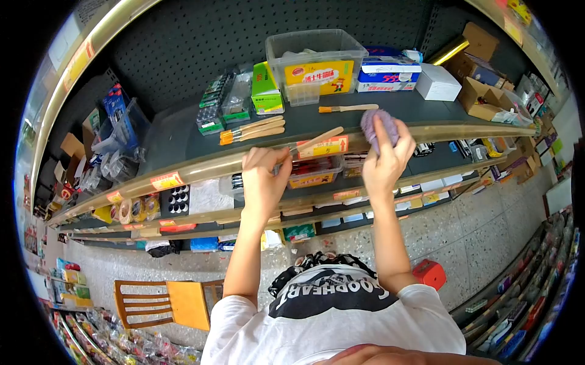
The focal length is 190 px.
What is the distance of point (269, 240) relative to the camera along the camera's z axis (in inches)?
44.56

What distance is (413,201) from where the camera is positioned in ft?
4.445

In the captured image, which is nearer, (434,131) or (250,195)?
(250,195)

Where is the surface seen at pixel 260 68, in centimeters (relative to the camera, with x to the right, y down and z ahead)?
(-9.5, -27.4, 36.9)

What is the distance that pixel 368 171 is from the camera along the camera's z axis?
0.301 metres

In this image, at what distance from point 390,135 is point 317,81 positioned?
0.602 ft

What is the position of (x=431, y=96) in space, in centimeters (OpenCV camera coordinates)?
(33.5, -22.9, 35.5)

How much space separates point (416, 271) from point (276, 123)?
1.702 metres

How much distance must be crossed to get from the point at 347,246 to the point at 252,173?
52.10 inches

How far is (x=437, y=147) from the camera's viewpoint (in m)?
0.644

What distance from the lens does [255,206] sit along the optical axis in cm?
29.6

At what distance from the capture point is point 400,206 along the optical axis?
4.294 feet

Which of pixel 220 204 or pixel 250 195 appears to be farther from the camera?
pixel 220 204

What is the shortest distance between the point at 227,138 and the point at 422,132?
0.413 metres

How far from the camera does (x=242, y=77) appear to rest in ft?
1.433

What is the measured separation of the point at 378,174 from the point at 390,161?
31 millimetres

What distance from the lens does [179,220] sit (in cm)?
63.6

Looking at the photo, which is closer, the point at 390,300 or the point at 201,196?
the point at 390,300

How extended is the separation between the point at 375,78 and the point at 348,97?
0.081 metres

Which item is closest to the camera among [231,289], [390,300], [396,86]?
[390,300]

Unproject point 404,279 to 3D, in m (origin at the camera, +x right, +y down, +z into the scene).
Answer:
(0.217, 0.197, 0.312)

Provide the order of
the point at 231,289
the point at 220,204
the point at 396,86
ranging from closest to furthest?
1. the point at 231,289
2. the point at 396,86
3. the point at 220,204

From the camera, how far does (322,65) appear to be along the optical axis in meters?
0.304
